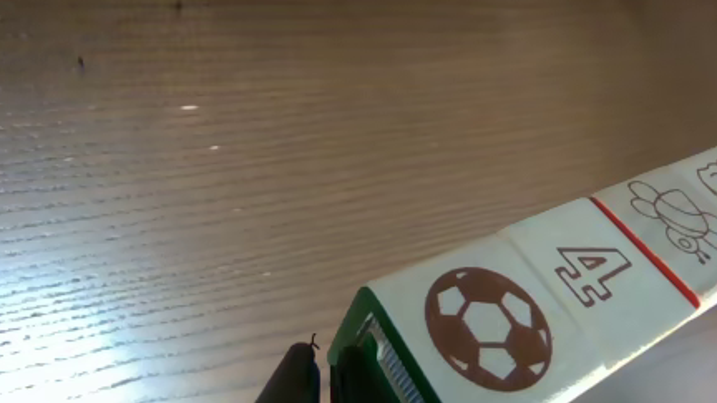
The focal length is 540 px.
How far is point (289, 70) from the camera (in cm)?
21.3
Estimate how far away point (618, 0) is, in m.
0.302
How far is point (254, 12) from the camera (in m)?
0.201
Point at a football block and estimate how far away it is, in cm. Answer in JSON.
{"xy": [513, 319], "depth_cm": 8.7}
